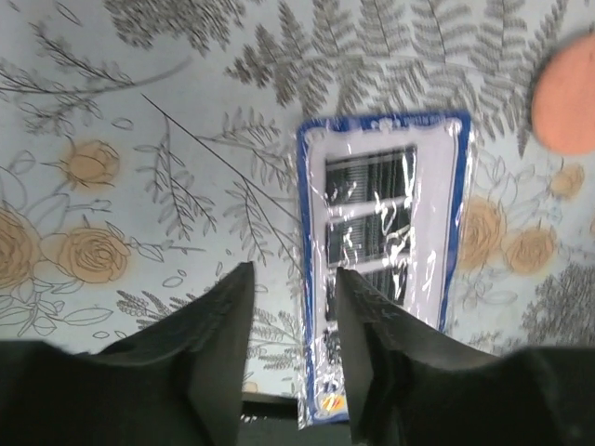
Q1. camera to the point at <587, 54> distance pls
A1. approximately 16.8 centimeters

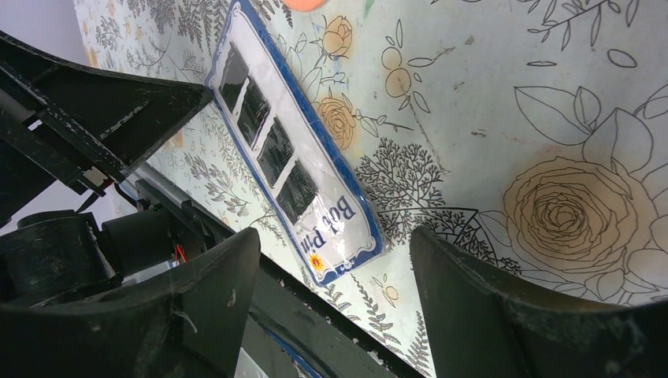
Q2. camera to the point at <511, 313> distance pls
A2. approximately 6.4 centimeters

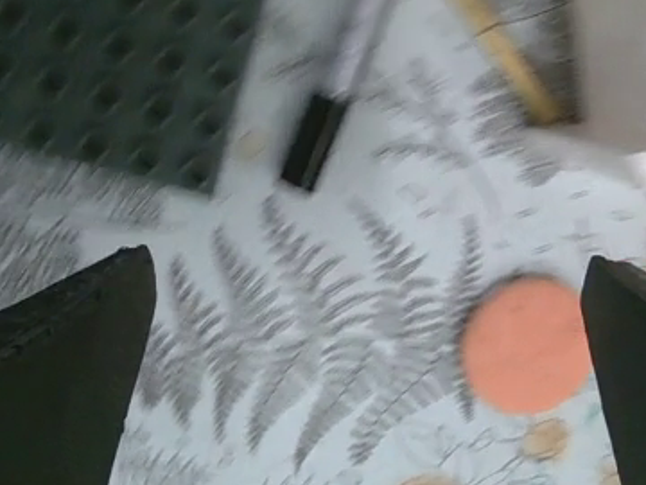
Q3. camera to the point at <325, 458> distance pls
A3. approximately 29.0 centimeters

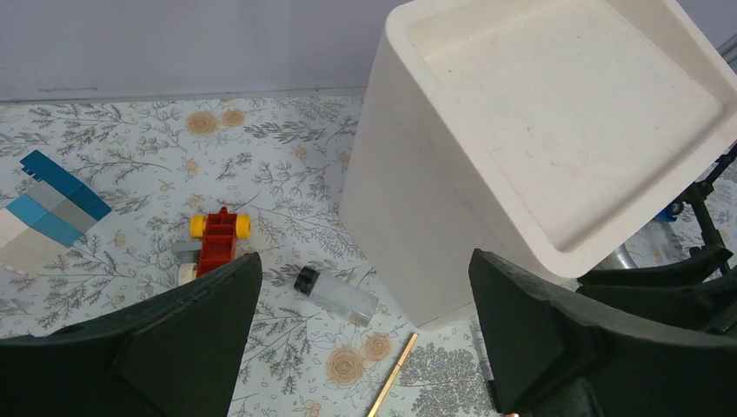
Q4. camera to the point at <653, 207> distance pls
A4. approximately 24.0 centimeters

